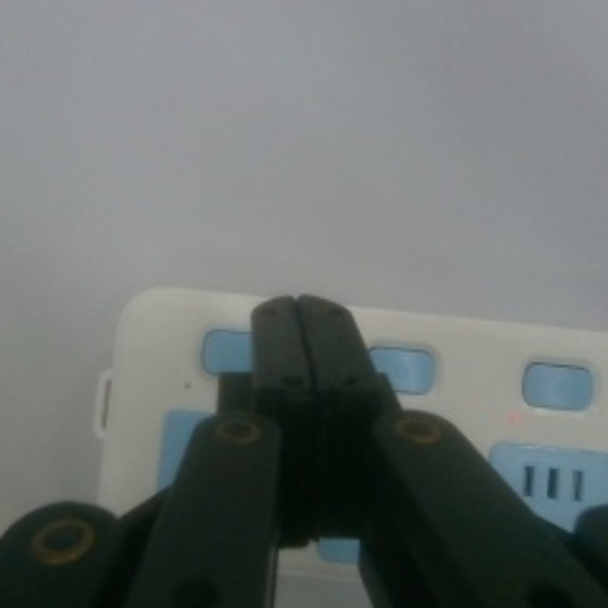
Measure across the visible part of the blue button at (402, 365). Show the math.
Physical size ≈ 1.0 cm
Edge pixels: (402, 350), (402, 391)
Size in the image = 391 - 350 = 41 px
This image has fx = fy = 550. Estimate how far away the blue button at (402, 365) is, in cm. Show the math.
Distance from the camera = focal length * physical size / size in the image = 550 * 1.0 / 41 = 13.4 cm
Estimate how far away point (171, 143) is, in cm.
17.7
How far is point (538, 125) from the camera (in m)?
0.178
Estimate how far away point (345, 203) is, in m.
0.176
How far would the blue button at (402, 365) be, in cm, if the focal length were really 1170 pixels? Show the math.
Distance from the camera = focal length * physical size / size in the image = 1170 * 1.0 / 41 = 28.5 cm
